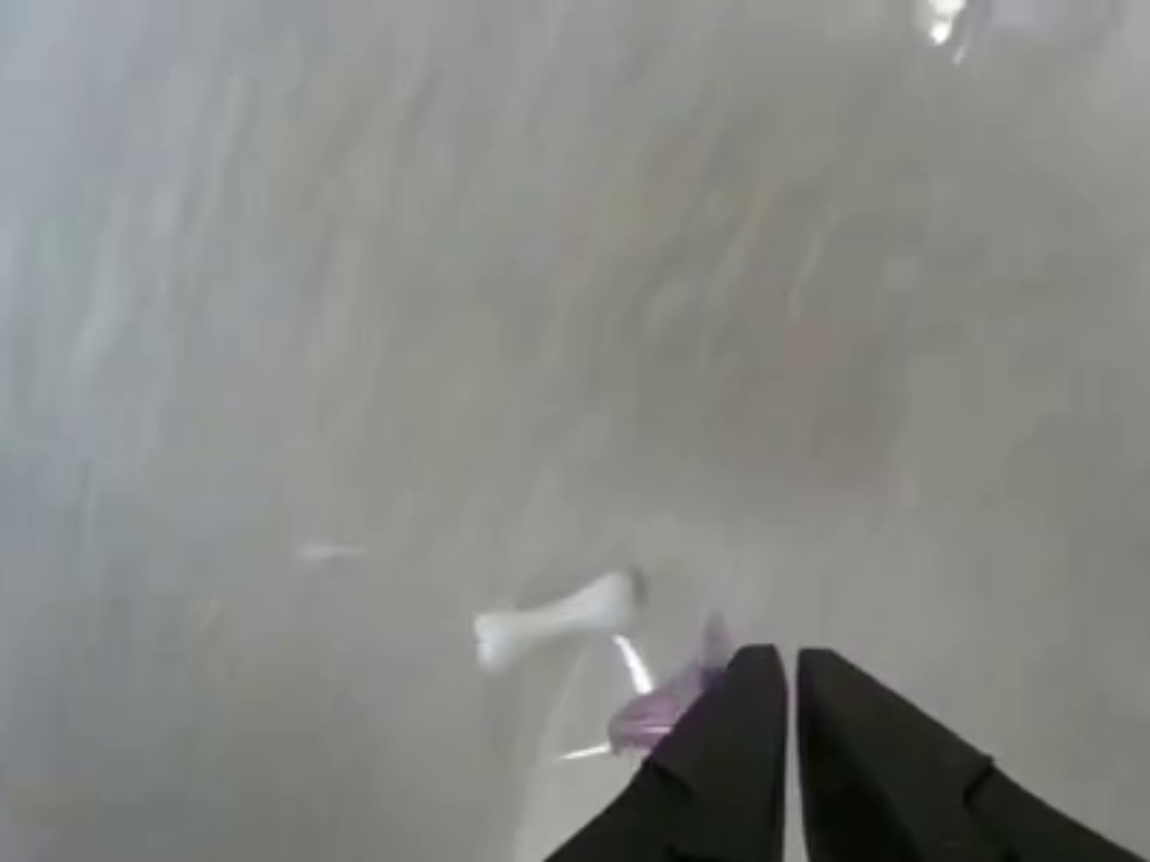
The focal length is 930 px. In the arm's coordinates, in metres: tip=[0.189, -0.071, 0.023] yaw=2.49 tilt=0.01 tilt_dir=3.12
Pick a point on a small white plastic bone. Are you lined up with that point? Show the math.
Small white plastic bone: at (593, 613)
Spot straight below the gripper: (773, 586)
Offset right in the image: about -0.027 m
Offset up in the image: about -0.004 m
Image right, in the arm's axes = (cos(yaw), sin(yaw)) = (cos(2.49), sin(2.49)) = (-0.795, 0.606)
Image up, in the arm's axes = (-sin(yaw), cos(yaw)) = (-0.606, -0.795)
Move = offset right * image right + offset up * image up = -0.027 * (-0.795, 0.606) + (-0.004) * (-0.606, -0.795) = (0.024, -0.013) m
Target = tip + move = (0.189, -0.071) + (0.024, -0.013) = (0.213, -0.084) m
Distance to move = sqrt(0.024^2 + (-0.013)^2) = 0.027 m
Lined up (within 0.02 m)? 0.027 >= 0.02, so no
